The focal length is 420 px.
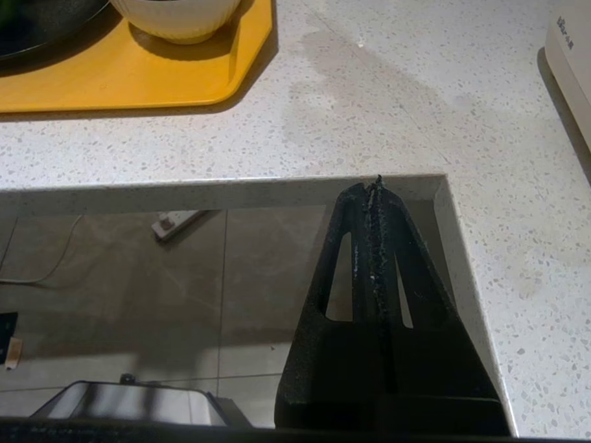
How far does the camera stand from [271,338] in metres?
1.210

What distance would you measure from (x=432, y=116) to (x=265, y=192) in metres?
0.143

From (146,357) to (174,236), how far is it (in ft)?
1.267

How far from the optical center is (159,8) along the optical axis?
1.012ft

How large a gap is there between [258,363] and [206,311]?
22.1 centimetres

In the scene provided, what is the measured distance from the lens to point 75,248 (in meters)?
1.381

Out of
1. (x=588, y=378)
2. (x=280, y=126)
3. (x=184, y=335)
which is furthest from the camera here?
(x=184, y=335)

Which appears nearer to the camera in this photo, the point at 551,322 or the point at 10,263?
the point at 551,322

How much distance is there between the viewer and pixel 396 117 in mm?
317

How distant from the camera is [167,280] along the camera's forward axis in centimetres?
131.3

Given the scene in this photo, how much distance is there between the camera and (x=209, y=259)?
1344mm

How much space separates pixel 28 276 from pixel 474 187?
56.15 inches

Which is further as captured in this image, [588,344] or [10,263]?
[10,263]

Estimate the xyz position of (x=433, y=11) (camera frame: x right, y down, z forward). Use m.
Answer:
(0.127, -0.193, 0.370)

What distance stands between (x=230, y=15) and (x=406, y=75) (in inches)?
6.14

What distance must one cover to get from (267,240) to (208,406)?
0.625m

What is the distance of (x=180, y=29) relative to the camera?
331 mm

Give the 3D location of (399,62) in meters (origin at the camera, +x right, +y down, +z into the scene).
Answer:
(0.088, -0.134, 0.343)

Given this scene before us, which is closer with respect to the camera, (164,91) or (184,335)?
(164,91)

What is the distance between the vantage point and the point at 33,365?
1.201m

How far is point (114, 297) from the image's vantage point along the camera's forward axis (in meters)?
1.292

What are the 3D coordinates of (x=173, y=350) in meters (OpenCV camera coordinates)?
(-0.344, 0.366, 1.206)

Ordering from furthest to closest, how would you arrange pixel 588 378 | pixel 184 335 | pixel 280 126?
pixel 184 335, pixel 280 126, pixel 588 378
